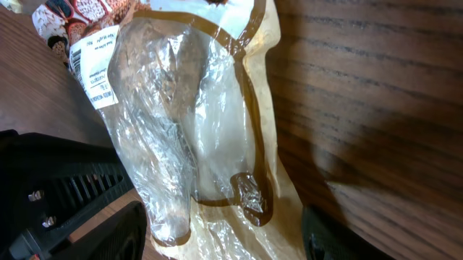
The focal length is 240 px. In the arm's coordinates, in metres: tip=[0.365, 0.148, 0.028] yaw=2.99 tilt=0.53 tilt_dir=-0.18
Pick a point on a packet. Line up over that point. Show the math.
Packet: pixel (163, 57)
Where the gripper would land: (240, 201)
Offset right in the image ~ -0.033 m
Offset up in the image ~ 0.059 m
Image right, in the arm's axes = (cos(yaw), sin(yaw)) = (cos(2.99), sin(2.99)) = (-0.989, 0.151)
Image up, in the arm's axes = (-sin(yaw), cos(yaw)) = (-0.151, -0.989)
Move = offset right * image right + offset up * image up = -0.033 * (-0.989, 0.151) + 0.059 * (-0.151, -0.989) = (0.024, -0.063) m
Target = tip + move = (0.365, 0.148) + (0.024, -0.063) = (0.389, 0.085) m
Distance to move = sqrt(0.024**2 + (-0.063)**2) = 0.067 m
Lined up already (within 0.02 m)? 0.067 >= 0.02, so no
